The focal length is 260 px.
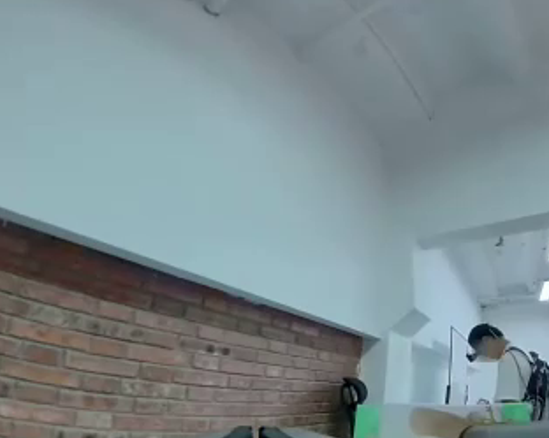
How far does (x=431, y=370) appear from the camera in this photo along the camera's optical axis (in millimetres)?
2111

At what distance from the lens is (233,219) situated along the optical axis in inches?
37.96

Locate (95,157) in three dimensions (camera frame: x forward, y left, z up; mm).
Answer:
(691, 500, 202)

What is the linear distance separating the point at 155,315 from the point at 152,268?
0.162 m

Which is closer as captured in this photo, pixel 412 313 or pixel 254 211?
pixel 254 211

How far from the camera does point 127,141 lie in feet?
2.550

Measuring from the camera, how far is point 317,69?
198.2cm

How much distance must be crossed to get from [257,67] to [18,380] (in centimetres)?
166.2

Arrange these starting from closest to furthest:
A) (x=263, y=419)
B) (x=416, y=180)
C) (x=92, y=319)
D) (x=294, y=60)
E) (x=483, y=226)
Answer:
(x=92, y=319) → (x=263, y=419) → (x=483, y=226) → (x=294, y=60) → (x=416, y=180)

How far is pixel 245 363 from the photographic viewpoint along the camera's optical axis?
0.945 m

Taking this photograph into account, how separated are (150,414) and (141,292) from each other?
405 mm

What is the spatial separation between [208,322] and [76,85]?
3.025ft

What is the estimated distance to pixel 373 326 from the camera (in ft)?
4.854

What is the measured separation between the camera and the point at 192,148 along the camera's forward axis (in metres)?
0.943

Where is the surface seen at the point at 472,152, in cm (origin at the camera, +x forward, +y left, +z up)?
(182.6, -146.3, 57.4)

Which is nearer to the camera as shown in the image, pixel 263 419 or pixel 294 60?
pixel 263 419

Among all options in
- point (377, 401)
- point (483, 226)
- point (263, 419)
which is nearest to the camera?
point (263, 419)

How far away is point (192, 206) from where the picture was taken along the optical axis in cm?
86.5

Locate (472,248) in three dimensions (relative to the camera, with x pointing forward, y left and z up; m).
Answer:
(3.806, -3.179, -0.307)

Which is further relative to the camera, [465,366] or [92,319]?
[465,366]

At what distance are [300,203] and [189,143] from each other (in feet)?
1.878

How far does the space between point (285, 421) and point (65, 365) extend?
0.952 meters

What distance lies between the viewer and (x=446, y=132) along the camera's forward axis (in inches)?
81.52
